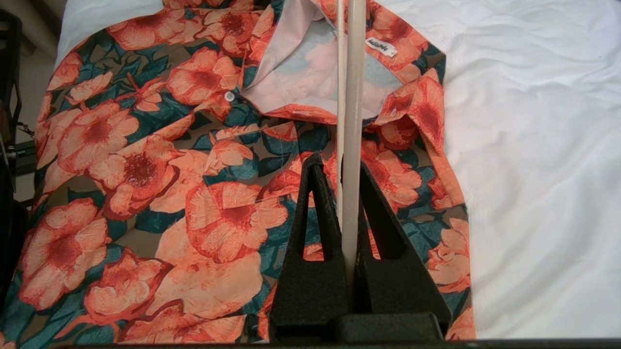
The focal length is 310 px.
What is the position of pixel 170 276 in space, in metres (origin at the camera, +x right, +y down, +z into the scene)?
(-0.128, 0.091, 0.281)

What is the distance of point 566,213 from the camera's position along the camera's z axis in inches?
11.06

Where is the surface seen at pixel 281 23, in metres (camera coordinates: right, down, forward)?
(-0.043, -0.216, 0.439)

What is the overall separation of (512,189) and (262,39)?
1.164 ft

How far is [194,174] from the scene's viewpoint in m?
0.34

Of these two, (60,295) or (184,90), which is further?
(184,90)

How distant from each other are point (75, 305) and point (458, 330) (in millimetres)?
321

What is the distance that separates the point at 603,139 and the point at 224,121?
40.8cm

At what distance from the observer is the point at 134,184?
1.103ft

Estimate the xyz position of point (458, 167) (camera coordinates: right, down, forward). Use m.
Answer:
(0.149, -0.009, 0.313)

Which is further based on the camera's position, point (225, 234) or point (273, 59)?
point (273, 59)

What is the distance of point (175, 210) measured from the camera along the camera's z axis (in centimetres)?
31.2

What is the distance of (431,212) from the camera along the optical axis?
0.924ft

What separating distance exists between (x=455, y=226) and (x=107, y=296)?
0.32m

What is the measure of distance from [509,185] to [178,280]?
0.32 m

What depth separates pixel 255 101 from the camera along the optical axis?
15.04 inches

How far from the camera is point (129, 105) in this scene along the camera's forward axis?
0.39 m

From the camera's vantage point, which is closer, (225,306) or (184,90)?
(225,306)

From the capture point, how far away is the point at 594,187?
0.29 meters

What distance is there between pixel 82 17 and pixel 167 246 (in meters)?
0.45

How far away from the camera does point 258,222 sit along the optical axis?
296mm
